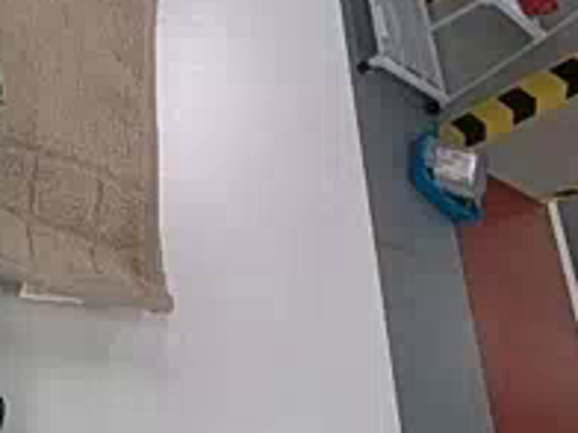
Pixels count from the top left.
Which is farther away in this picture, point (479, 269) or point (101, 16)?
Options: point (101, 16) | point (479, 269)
point (479, 269)
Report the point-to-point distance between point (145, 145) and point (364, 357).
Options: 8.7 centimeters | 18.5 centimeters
18.5 centimeters
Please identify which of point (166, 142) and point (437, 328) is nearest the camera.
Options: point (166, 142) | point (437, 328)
point (166, 142)
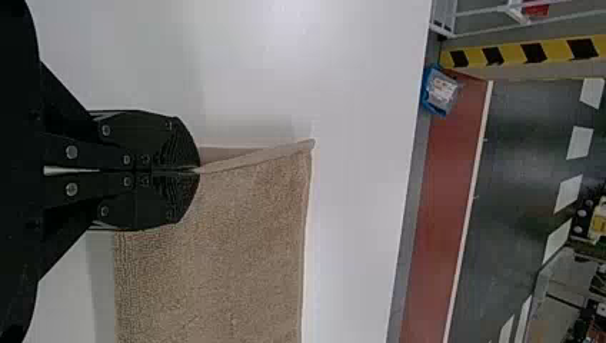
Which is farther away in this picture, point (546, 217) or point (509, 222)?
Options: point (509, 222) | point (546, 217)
point (546, 217)
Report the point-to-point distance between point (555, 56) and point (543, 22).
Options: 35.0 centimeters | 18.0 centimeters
18.0 centimeters
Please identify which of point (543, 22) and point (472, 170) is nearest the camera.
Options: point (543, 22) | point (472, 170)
point (543, 22)
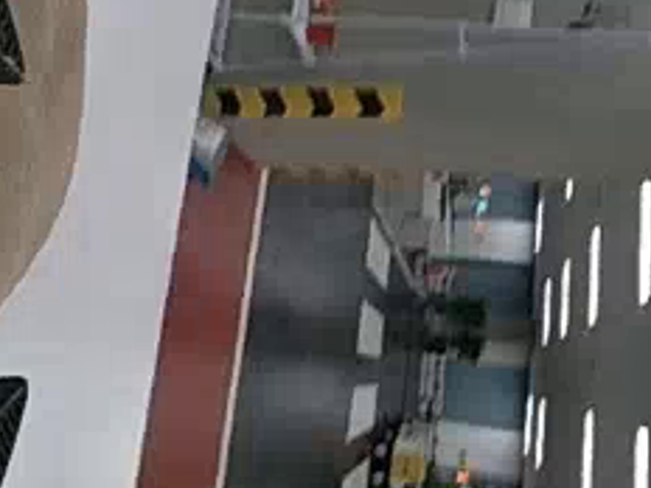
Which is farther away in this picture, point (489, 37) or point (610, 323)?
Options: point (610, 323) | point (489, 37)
point (610, 323)
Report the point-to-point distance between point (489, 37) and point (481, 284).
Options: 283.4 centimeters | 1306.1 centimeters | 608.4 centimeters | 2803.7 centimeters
1306.1 centimeters
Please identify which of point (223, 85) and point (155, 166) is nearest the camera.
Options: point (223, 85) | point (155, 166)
point (155, 166)
